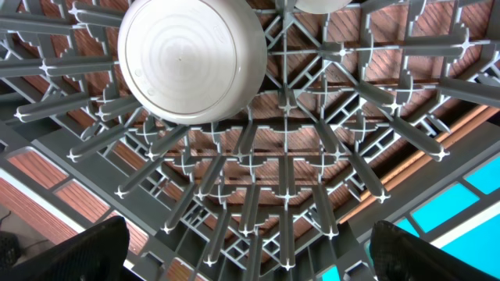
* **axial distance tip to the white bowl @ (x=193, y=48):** 11.3 cm
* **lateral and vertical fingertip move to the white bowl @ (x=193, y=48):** left by 3.9 cm / up by 5.3 cm
